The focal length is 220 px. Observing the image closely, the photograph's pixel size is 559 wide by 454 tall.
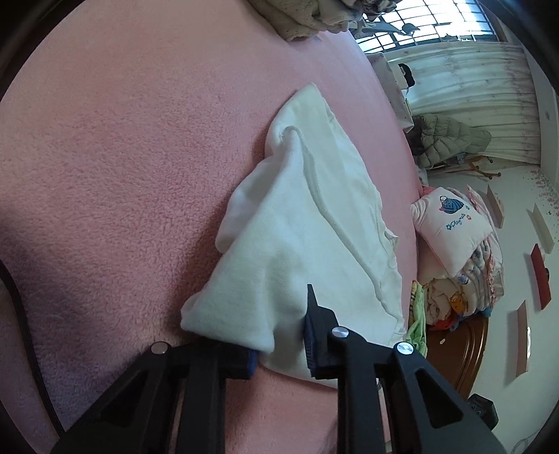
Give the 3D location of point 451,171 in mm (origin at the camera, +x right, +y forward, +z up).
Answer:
(1903, 1720, 723)

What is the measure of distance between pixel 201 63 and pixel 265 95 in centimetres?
5.5

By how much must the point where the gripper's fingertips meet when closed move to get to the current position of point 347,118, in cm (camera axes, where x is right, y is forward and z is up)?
(10.5, 14.9, 21.6)

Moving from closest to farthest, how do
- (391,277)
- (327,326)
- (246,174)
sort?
(327,326), (246,174), (391,277)

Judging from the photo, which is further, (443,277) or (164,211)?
(443,277)

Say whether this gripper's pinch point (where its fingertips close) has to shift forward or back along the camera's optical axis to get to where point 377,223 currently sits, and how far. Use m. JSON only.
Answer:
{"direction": "forward", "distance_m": 0.143}

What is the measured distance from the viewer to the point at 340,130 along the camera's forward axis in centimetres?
21.9

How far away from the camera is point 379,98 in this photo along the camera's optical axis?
0.67m

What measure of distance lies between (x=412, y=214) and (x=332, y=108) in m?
0.76

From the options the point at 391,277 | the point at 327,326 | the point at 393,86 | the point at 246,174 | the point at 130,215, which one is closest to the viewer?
the point at 130,215

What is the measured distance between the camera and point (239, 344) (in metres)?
0.07

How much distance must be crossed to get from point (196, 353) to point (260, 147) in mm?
114

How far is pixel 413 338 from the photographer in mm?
582

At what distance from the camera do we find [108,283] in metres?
0.05

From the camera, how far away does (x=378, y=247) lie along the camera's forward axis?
0.27 metres

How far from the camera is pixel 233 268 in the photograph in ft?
0.25

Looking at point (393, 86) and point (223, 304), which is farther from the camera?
point (393, 86)

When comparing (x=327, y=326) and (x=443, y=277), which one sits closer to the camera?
(x=327, y=326)

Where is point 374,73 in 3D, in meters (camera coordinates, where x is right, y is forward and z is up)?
(0.547, 0.874, 0.942)

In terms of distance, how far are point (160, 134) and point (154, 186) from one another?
2.3 centimetres

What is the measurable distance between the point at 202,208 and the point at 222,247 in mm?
19

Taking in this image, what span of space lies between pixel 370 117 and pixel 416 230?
0.62 m

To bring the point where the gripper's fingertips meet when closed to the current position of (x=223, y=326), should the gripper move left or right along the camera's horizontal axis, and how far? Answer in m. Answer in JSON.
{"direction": "left", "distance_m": 0.019}

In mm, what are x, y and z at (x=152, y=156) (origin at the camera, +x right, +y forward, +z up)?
(-49, 70, 32)

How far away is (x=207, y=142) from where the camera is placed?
0.299ft

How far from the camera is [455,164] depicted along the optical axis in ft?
5.22

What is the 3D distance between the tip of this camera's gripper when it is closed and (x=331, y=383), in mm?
112
